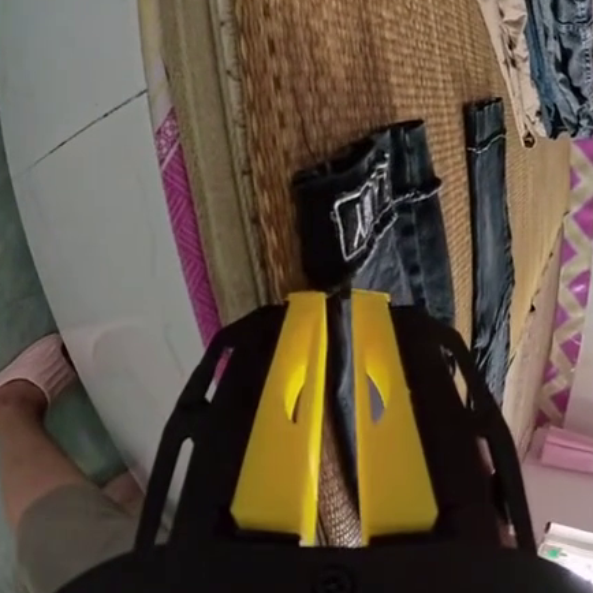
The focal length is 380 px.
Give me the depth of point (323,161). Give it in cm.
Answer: 26.6 cm
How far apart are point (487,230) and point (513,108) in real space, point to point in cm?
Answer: 38.7 cm
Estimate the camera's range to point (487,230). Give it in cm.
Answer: 63.2 cm
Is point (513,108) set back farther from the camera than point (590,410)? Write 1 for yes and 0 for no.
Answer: 0
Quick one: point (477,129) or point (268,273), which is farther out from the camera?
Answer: point (477,129)
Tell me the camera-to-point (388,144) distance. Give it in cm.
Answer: 30.5 cm
